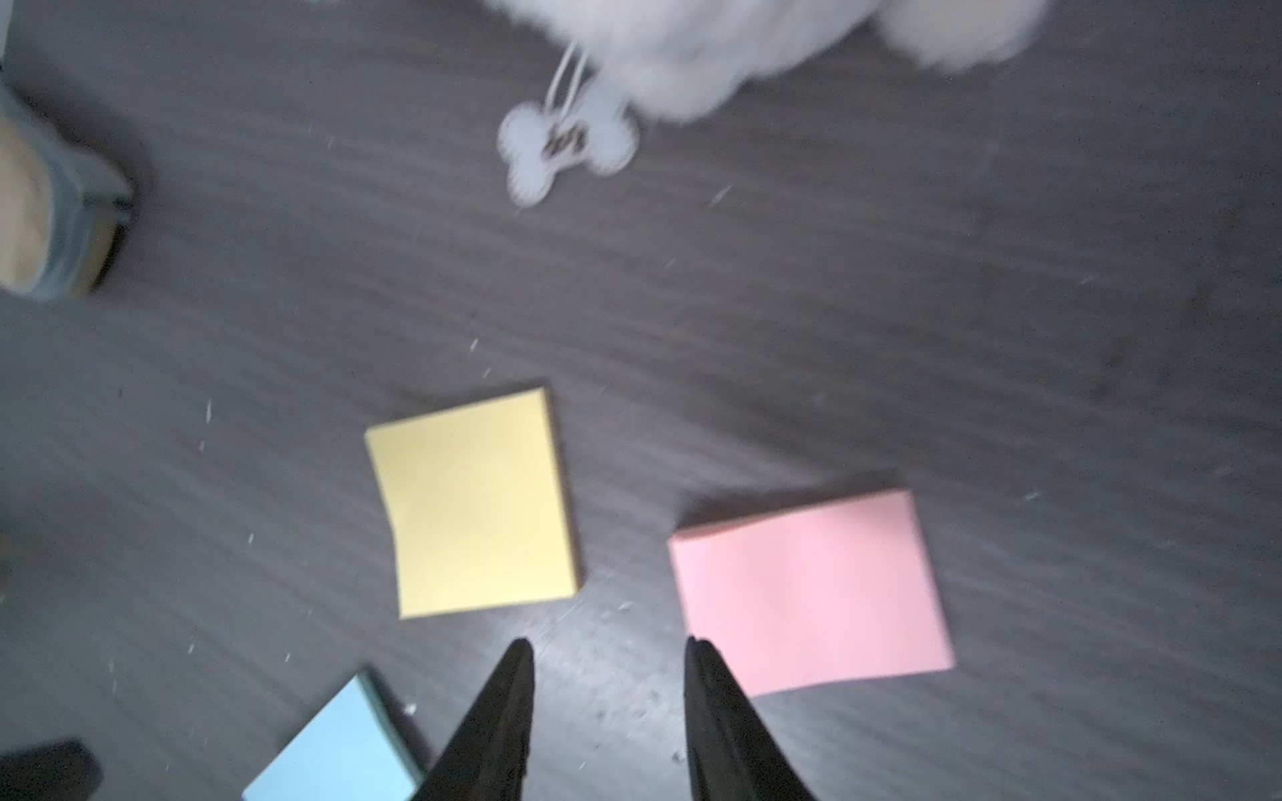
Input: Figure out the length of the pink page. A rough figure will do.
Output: From one end to the other, the pink page is roughly 8 centimeters.
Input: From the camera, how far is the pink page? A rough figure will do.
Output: The pink page has a depth from the camera of 14 centimeters.
